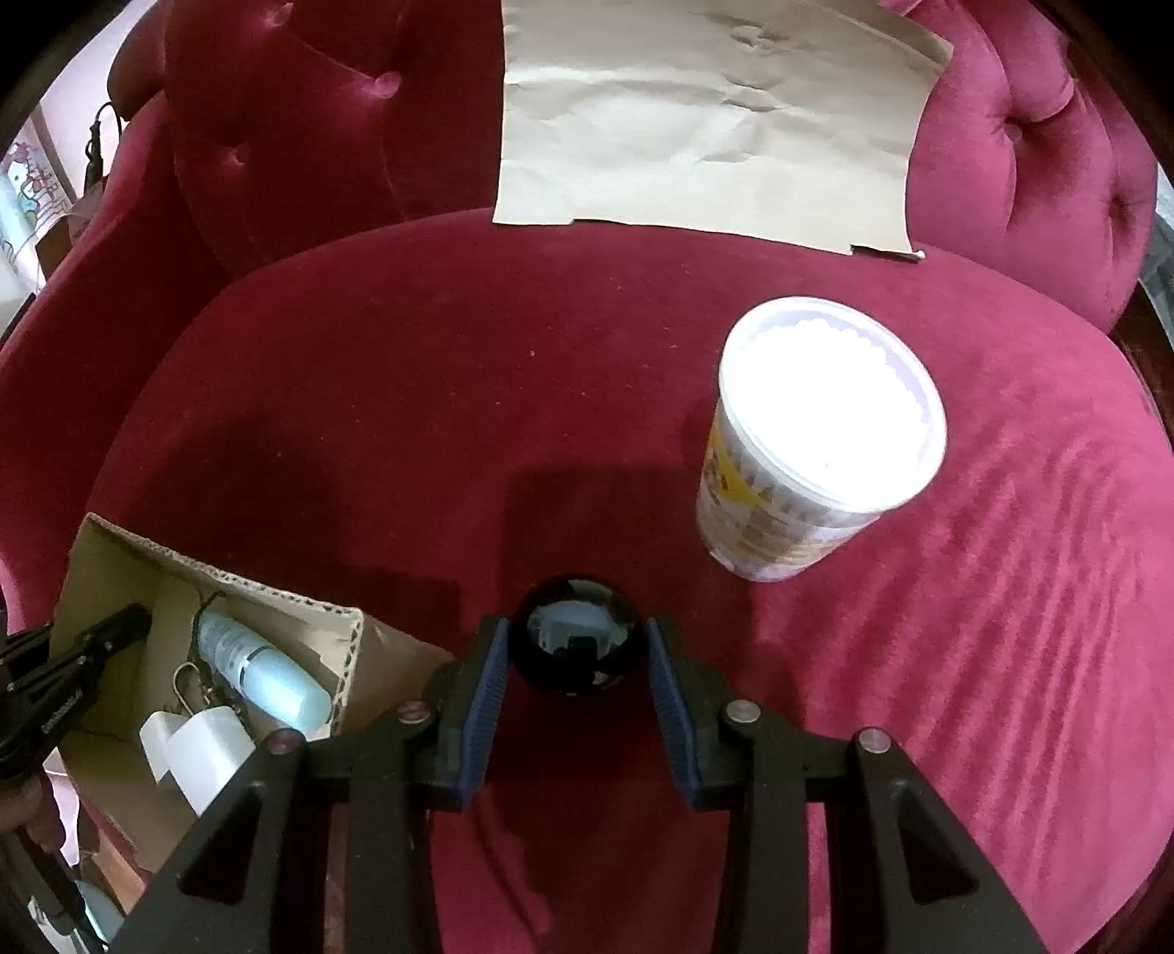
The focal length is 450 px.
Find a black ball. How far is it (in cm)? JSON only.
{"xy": [577, 634], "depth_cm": 11.2}
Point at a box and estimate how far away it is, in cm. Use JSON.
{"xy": [368, 664], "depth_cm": 9.6}
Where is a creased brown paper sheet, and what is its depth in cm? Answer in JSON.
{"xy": [682, 153], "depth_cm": 23.3}
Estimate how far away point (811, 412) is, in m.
0.093
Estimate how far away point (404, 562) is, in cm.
17.0
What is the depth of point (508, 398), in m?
0.199
